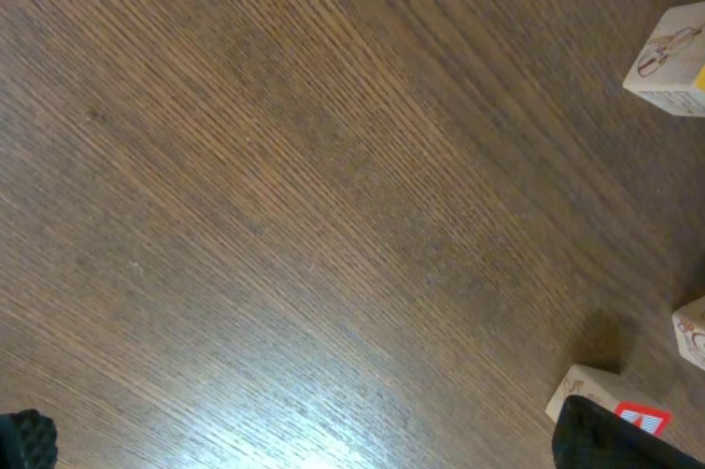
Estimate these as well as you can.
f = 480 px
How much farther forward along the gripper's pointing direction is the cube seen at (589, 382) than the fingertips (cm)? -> 10.9 cm.
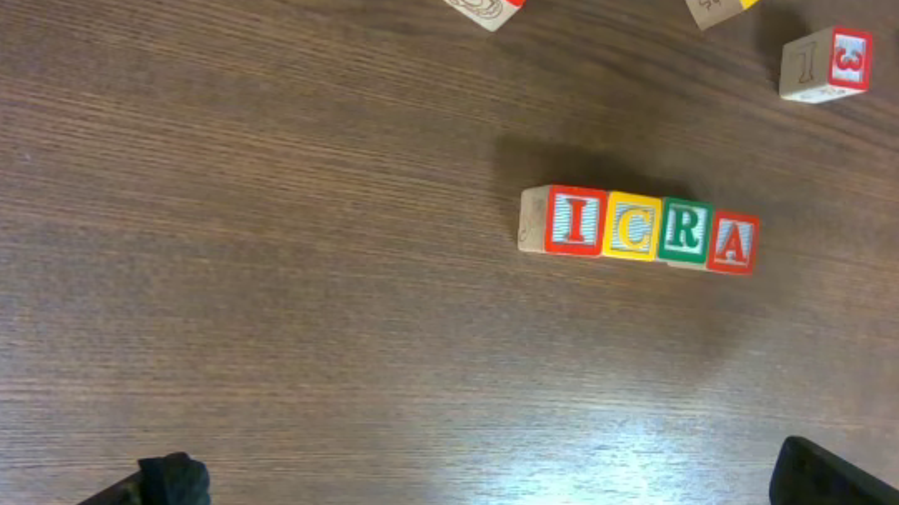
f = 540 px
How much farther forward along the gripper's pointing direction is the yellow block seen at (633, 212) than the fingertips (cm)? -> 17.2 cm.
